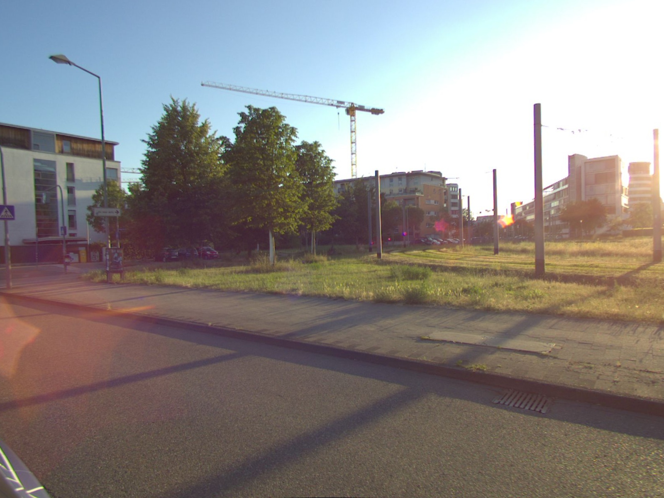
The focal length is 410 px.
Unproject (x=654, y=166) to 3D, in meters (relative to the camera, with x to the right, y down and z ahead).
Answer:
(15.78, -3.92, 20.35)

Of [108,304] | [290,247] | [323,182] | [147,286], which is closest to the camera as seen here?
[108,304]

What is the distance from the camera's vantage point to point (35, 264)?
4068 cm

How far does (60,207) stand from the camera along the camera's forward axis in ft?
160

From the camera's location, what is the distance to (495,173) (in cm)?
3103

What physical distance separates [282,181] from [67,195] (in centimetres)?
4150

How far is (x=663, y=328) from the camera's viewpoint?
6.03m

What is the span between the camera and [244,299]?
10.7m

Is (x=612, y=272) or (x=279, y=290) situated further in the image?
(x=612, y=272)

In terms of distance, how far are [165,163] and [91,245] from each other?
3263 centimetres

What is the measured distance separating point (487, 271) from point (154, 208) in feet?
65.4

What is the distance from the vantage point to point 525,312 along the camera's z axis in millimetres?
7551

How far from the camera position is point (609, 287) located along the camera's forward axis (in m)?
12.0

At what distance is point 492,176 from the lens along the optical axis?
102 feet

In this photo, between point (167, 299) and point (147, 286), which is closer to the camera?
point (167, 299)

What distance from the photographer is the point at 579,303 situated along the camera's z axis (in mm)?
8510

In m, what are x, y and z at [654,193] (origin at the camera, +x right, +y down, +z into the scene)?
(15.77, -2.66, 20.33)

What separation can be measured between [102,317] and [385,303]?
654 cm

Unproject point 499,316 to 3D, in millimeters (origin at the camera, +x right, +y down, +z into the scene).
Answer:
(2968, 1159, 7355)

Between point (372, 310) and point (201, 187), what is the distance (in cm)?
1969

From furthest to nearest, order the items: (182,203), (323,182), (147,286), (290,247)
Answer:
(290,247), (323,182), (182,203), (147,286)

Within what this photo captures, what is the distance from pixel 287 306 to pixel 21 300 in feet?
33.6

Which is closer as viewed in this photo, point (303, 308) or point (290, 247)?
point (303, 308)
